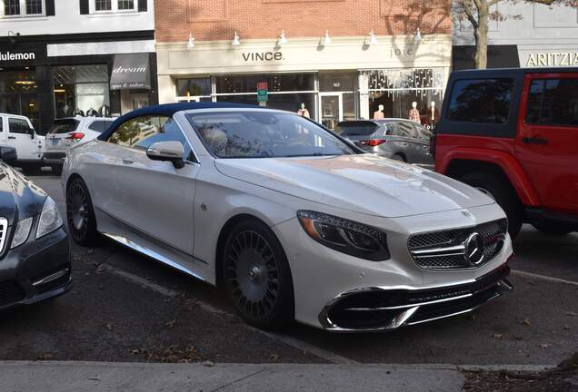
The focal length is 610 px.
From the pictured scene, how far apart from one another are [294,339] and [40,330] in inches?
71.9

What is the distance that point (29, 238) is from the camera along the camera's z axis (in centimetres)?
409

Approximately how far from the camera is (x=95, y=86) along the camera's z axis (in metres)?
24.4

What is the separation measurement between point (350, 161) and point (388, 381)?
2003 mm

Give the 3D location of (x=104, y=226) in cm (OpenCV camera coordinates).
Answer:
(-185, 31, 609)

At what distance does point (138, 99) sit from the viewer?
24.4 metres

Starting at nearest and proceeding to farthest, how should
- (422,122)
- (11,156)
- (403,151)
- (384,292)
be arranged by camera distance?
(384,292) → (11,156) → (403,151) → (422,122)

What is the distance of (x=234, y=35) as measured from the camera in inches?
935

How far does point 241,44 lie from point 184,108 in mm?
18923

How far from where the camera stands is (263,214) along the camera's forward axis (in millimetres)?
4016

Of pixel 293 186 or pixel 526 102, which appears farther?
pixel 526 102

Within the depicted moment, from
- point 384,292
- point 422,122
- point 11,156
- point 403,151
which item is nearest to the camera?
point 384,292

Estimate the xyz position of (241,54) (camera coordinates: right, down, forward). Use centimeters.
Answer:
(-186, -552, 2370)

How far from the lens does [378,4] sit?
23.7m

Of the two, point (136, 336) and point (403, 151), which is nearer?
point (136, 336)

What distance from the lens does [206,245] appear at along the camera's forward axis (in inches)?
179

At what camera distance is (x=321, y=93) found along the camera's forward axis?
24359mm

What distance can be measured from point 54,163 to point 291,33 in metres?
11.1

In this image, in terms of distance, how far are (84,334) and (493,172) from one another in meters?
4.53

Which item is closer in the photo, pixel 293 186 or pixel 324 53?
pixel 293 186

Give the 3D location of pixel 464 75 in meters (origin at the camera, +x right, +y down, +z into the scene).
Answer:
(2.03, -1.39, 7.00)

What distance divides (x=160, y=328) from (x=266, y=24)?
68.4 ft

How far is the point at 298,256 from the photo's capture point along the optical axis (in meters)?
3.77
